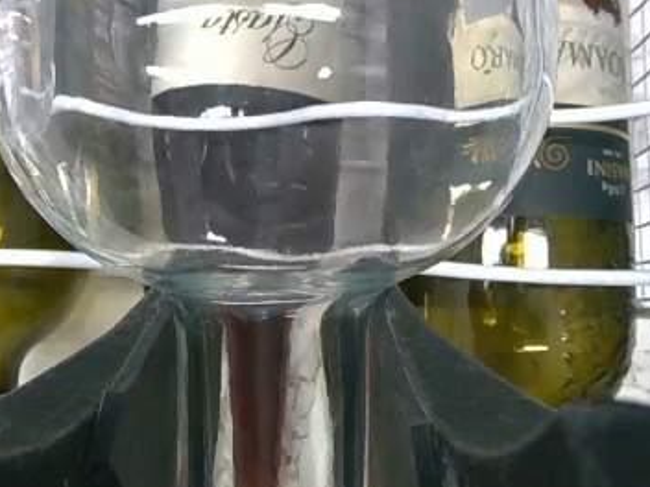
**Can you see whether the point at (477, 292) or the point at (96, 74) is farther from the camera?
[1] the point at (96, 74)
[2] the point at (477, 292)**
[2] the point at (477, 292)

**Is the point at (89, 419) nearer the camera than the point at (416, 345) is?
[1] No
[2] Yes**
[2] Yes

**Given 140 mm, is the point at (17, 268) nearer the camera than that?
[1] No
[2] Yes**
[1] No

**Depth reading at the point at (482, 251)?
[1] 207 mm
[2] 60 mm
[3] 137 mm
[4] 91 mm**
[1] 207 mm

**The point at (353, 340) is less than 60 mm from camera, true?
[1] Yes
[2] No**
[2] No

